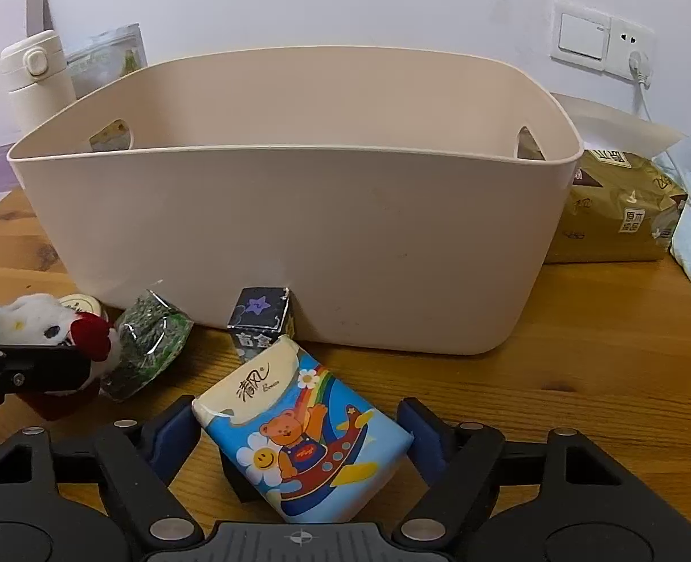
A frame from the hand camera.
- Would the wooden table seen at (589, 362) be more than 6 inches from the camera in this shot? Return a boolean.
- True
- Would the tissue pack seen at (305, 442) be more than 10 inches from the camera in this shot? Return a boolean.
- False
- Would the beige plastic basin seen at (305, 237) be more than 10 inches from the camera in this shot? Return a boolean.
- False
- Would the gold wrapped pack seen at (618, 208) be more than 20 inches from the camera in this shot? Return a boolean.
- False
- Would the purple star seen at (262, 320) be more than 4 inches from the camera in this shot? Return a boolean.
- True
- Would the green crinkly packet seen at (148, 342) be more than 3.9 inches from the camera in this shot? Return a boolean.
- True
